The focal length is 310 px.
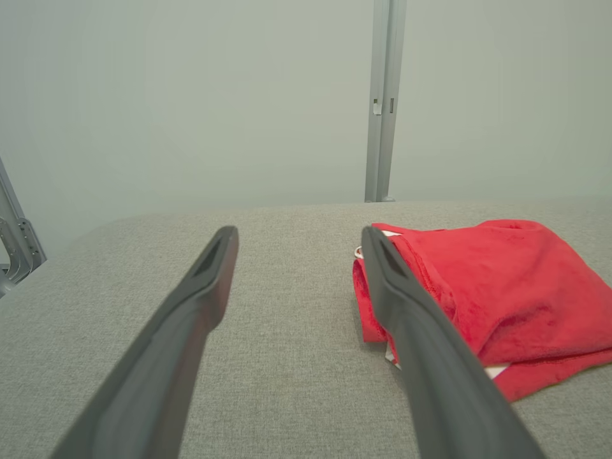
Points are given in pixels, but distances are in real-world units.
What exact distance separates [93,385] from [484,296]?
31.8cm

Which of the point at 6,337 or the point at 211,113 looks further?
the point at 211,113

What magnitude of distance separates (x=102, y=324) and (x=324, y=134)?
0.638 metres

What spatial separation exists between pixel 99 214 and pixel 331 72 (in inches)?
29.13

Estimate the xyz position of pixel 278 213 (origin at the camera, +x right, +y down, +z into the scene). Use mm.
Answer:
(-44, -26, 499)

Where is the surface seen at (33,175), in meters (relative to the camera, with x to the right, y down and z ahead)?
(-0.744, -0.147, 0.782)

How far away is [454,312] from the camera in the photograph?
23.5 centimetres

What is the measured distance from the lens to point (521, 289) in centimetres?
25.3

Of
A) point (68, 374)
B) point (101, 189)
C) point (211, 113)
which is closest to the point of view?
point (68, 374)

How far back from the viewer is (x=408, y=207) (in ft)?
1.658

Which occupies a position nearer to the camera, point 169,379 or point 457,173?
point 169,379

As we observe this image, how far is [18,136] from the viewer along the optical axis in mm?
732

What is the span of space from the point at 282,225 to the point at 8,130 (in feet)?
2.674

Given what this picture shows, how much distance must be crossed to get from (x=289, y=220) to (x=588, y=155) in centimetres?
88.8

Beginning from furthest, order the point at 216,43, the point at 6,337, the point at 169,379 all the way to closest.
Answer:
1. the point at 216,43
2. the point at 6,337
3. the point at 169,379

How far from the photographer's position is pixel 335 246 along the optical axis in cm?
39.4

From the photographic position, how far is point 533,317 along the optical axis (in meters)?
0.242

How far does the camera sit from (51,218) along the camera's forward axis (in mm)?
847

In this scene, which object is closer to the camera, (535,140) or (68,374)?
(68,374)

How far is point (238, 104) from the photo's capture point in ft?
2.406

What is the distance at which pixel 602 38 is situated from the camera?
70.2cm

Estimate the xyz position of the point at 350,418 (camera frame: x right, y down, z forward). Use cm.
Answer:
(3.1, 13.2, 21.9)

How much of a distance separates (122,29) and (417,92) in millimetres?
698
